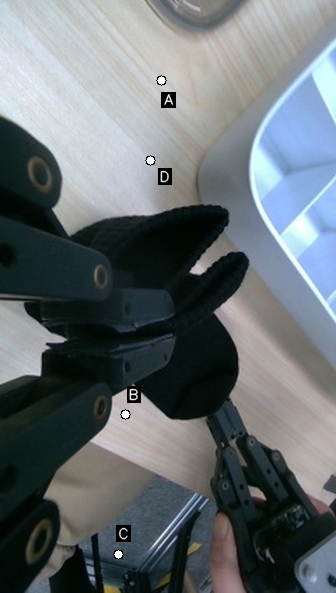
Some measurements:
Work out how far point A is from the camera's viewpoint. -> 18.8 cm.
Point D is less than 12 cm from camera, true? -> No.
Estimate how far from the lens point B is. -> 24.0 cm.
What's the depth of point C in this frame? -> 104.2 cm.
